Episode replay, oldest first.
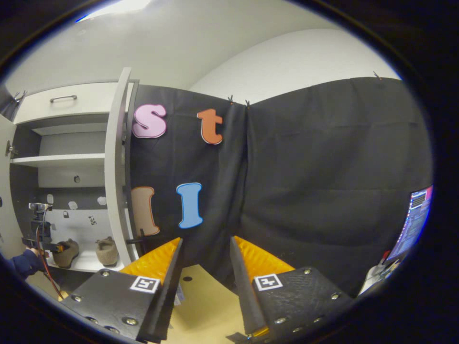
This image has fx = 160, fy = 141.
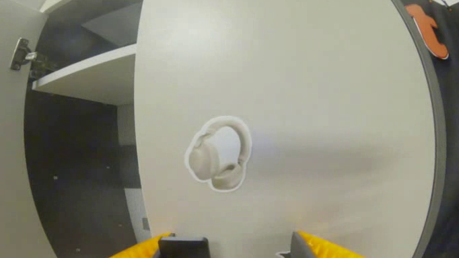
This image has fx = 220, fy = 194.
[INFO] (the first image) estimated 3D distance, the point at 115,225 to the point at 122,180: 231 mm
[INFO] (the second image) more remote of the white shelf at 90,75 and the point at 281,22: the white shelf at 90,75
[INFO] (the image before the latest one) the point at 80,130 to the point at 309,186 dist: 1158 mm
